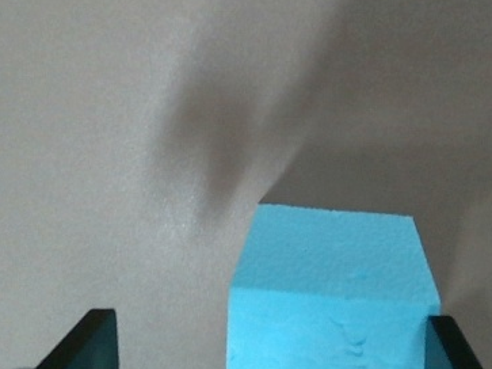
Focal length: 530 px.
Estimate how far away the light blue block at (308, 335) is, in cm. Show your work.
Physical span ≈ 5.4 cm
Edges: (227, 331), (422, 341)
Apparent span = √((422 - 227)² + (341 - 331)²) = 195 px
Distance from the camera = focal length · physical span / apparent span = 530 · 5.4 / 195 = 14.7 cm
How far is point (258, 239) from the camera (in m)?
0.17
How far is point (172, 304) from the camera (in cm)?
21.3
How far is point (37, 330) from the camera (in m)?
0.22
